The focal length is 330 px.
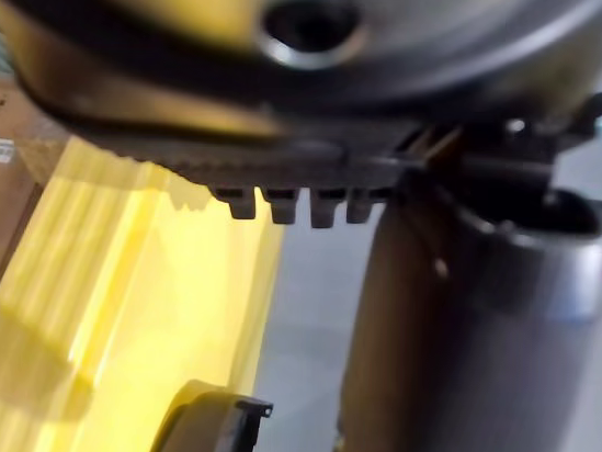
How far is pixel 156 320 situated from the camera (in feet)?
0.65

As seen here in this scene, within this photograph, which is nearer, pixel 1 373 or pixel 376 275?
pixel 376 275

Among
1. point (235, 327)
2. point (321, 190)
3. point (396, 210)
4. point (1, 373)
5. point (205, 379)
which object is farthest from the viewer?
point (235, 327)

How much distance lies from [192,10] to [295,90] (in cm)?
1.5

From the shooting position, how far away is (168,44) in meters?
0.04

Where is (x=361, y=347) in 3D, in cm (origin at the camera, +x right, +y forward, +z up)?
(1.3, 6.9, -2.6)

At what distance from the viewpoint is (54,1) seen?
0.131ft

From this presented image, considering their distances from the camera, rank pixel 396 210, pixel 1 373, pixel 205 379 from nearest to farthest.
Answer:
pixel 396 210 → pixel 1 373 → pixel 205 379

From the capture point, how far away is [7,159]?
421 millimetres

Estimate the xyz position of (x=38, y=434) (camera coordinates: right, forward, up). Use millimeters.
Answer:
(-103, 123, -82)

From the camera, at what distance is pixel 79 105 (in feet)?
0.15

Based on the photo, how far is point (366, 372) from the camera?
0.211 feet

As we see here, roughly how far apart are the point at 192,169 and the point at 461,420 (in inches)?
2.45

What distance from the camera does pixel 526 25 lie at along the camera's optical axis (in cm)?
3.9

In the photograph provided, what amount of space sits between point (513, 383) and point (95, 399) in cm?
17.6

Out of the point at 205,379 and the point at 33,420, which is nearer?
the point at 33,420

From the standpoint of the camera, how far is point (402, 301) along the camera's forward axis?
5.4 centimetres

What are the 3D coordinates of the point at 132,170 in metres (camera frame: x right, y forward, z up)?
(-0.078, 0.157, 0.025)

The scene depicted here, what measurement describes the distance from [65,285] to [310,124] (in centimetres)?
14.4

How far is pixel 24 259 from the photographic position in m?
0.14

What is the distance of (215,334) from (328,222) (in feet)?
0.78

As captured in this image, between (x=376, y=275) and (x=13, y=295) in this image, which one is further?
(x=13, y=295)

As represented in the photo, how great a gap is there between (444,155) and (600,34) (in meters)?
0.02
